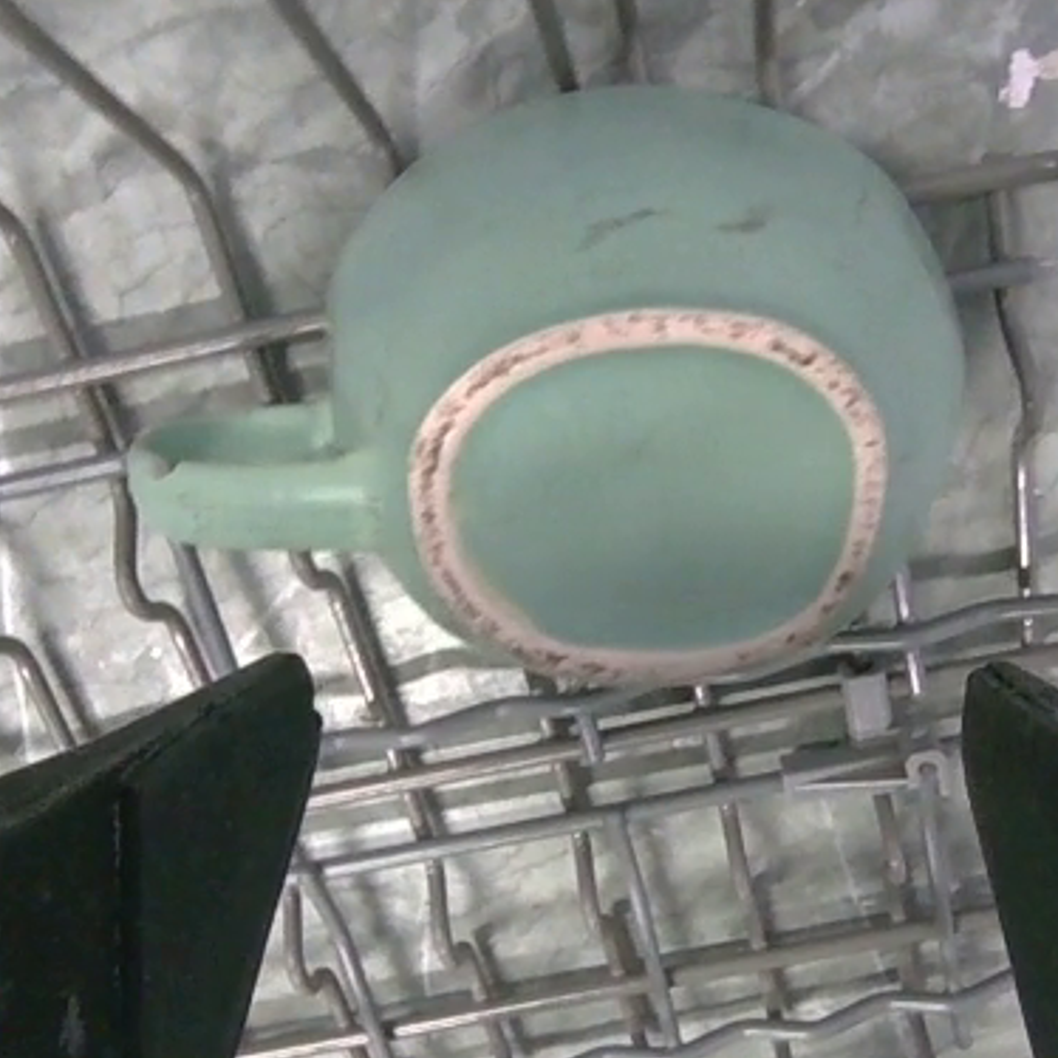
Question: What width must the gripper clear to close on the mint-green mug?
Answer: 8.3cm

